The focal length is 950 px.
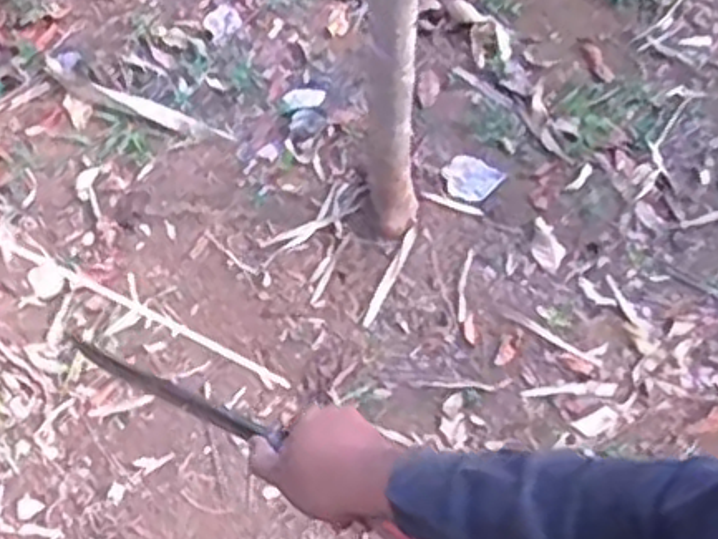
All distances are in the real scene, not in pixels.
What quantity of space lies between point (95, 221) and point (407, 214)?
1.746ft

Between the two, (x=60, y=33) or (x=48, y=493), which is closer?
(x=48, y=493)

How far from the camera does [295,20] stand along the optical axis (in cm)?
179.9

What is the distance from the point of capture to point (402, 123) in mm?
1271

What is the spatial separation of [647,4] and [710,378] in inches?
27.31

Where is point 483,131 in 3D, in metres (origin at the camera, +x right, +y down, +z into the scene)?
(0.210, -0.240, 1.679)

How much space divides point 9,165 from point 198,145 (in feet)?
1.106

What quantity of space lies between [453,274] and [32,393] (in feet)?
2.305

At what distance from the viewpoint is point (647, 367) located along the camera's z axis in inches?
60.77

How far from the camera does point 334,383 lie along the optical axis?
1.480 meters

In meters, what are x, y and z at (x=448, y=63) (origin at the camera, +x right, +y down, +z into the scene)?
(0.160, -0.381, 1.774)

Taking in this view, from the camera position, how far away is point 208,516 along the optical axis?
1.409 metres

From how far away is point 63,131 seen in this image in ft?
5.439

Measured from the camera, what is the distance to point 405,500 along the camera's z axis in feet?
1.830

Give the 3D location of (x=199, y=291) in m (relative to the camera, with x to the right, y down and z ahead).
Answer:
(-0.268, 0.036, 1.572)

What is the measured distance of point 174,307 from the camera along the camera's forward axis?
1.557 meters

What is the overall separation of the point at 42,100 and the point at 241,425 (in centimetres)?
116.2

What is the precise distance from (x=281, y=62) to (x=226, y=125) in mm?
168

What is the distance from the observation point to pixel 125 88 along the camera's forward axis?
169.7 centimetres

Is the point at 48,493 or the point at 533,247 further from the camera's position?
the point at 533,247
